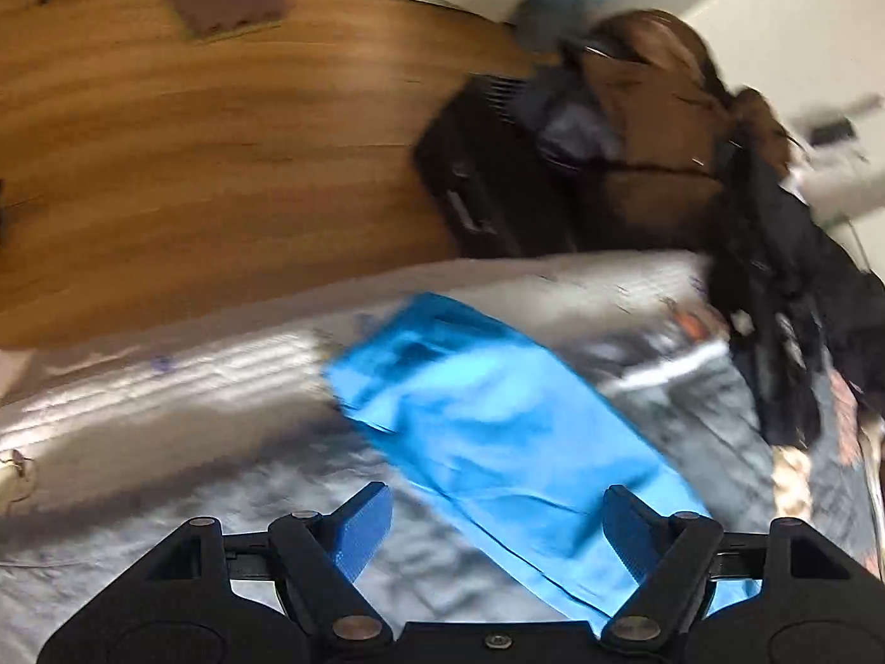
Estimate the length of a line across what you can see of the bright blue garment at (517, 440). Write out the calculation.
Physical span ≈ 12.5 cm
Endpoints: (446, 517), (577, 377)
Span in pixels = √((577 − 446)² + (517 − 377)²) = 192 px
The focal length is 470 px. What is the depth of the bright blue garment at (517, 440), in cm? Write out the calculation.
Distance = focal length × physical span / span in pixels = 470 × 12.5 / 192 = 30.6 cm
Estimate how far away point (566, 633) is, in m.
0.060
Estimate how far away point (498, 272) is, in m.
0.422
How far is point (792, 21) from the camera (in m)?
1.121
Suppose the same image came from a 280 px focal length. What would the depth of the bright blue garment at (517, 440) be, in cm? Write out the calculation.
Distance = focal length × physical span / span in pixels = 280 × 12.5 / 192 = 18.2 cm
